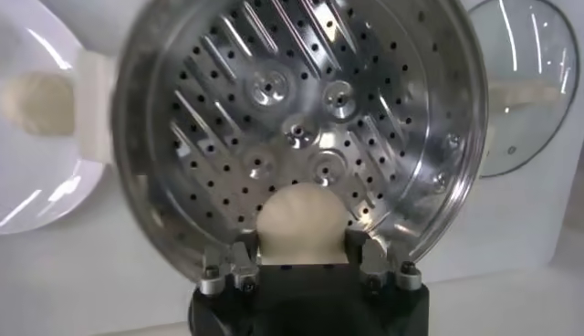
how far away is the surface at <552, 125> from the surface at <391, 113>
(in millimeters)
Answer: The distance separating the surface at <391, 113> and the surface at <552, 125> is roughly 400 millimeters.
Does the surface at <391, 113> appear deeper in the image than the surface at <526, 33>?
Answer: No
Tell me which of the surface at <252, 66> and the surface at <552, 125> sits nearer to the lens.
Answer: Of the surface at <252, 66> and the surface at <552, 125>, the one in front from the camera's view is the surface at <252, 66>.
